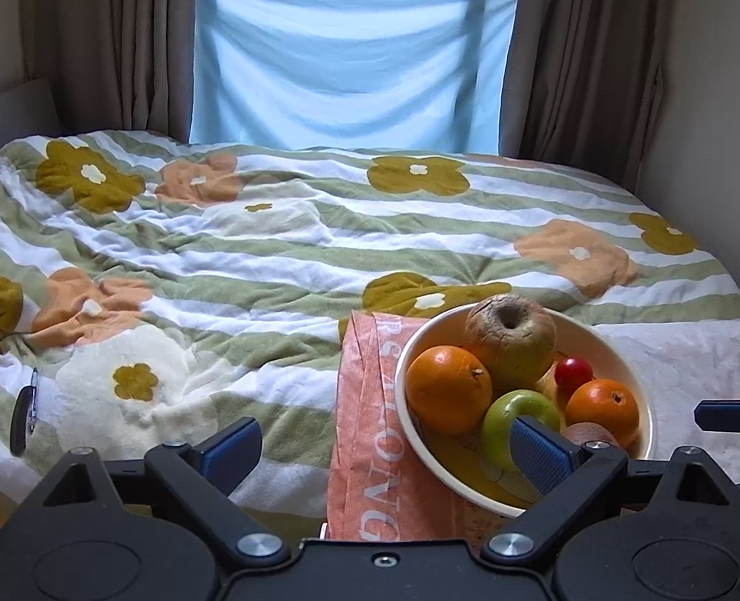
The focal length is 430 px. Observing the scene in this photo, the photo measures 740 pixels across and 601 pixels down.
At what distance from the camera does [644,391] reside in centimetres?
27.8

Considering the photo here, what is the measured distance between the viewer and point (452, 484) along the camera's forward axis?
8.65 inches

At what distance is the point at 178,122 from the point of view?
1.325 metres

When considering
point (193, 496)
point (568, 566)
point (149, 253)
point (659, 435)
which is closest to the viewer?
point (568, 566)

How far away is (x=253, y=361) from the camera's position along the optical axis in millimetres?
590

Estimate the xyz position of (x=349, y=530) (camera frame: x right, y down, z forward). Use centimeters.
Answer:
(-1.2, 13.2, 22.0)

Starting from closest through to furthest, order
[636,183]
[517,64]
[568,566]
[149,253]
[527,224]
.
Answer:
[568,566] → [149,253] → [527,224] → [517,64] → [636,183]

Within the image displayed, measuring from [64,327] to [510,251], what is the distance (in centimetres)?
87.0

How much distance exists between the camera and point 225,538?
2.43 inches

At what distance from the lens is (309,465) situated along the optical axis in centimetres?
47.9

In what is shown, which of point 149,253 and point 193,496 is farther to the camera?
point 149,253

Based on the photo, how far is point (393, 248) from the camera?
0.839 meters

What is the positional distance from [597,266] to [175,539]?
3.028 ft

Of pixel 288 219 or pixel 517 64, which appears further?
pixel 517 64

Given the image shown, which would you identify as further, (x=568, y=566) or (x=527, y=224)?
(x=527, y=224)

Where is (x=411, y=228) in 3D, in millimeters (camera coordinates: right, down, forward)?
(88, -154, 898)

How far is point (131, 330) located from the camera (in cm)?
60.1

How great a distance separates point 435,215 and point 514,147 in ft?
2.431

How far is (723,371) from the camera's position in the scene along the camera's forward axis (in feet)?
1.104

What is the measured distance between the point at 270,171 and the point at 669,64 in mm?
1385

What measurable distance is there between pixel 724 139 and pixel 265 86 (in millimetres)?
1525

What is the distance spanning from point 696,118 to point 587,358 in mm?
1267

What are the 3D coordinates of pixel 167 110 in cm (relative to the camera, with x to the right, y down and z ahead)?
(-71.0, -67.2, 126.7)
